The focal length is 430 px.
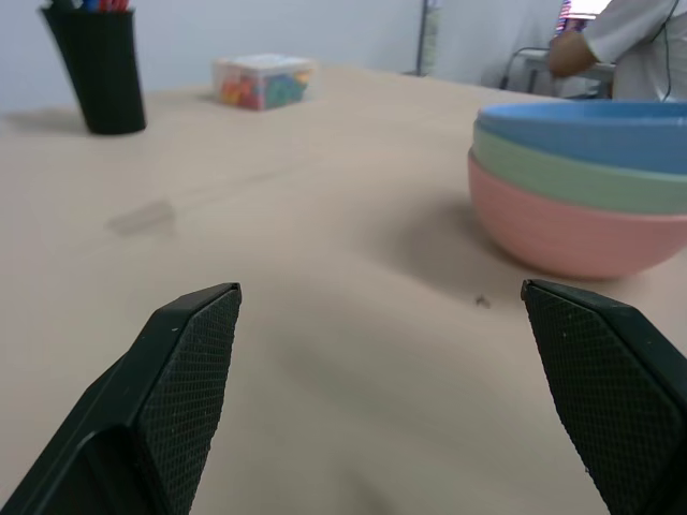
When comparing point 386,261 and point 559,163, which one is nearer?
point 559,163

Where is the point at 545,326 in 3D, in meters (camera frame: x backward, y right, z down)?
(-0.092, 0.044, 0.015)

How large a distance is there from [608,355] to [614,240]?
0.169 m

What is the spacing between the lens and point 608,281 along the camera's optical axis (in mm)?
248

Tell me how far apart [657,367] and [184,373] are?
72 mm

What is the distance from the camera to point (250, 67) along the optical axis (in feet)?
1.850

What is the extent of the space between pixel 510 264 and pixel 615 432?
0.690ft

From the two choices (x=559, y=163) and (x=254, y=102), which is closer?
(x=559, y=163)

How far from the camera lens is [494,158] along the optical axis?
0.758 ft

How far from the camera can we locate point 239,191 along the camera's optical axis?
14.15 inches

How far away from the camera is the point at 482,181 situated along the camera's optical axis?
24.2 cm

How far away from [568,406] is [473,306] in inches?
6.02

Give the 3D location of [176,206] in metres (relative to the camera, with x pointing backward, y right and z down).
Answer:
(-0.333, -0.133, -0.042)

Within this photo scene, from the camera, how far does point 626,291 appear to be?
24.3cm

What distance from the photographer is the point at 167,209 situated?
32.7cm

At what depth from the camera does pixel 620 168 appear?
7.54 inches

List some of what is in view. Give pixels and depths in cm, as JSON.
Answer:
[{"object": "green bowl", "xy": [579, 180], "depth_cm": 20.1}, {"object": "pink bowl", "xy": [564, 232], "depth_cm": 21.7}]

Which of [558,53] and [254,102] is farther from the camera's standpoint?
[558,53]
